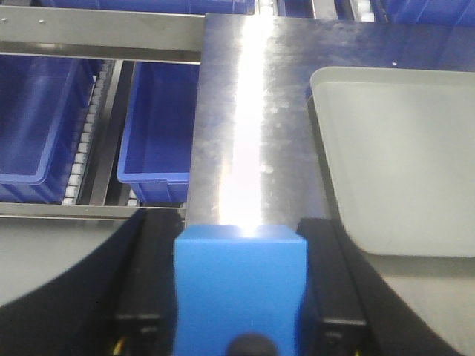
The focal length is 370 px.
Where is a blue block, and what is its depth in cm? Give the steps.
Position in the image: (241, 279)
Endpoints: (239, 334), (240, 229)
Span in the image = √((240 - 239)² + (334 - 229)²) = 105 px
Physical span ≈ 2.6 cm
Depth = focal length · physical span / span in the image = 370 · 2.6 / 105 = 9.2 cm
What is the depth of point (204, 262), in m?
0.091
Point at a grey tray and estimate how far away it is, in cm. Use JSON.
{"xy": [398, 126], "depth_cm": 39.7}
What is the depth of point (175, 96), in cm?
110.5
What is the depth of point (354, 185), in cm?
34.5
